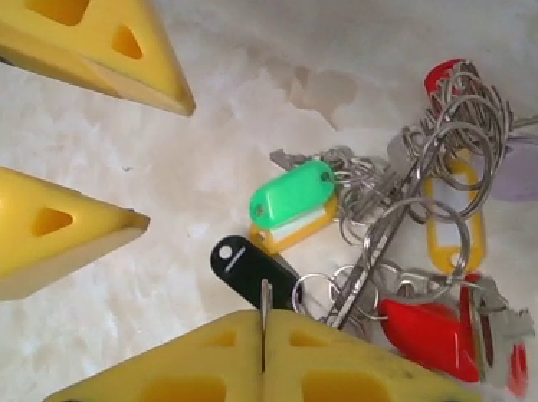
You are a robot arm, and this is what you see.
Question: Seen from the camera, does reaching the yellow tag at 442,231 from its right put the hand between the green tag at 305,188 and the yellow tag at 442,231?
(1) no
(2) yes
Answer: (1)

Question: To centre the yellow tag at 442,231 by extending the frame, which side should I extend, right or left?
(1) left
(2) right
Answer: (2)

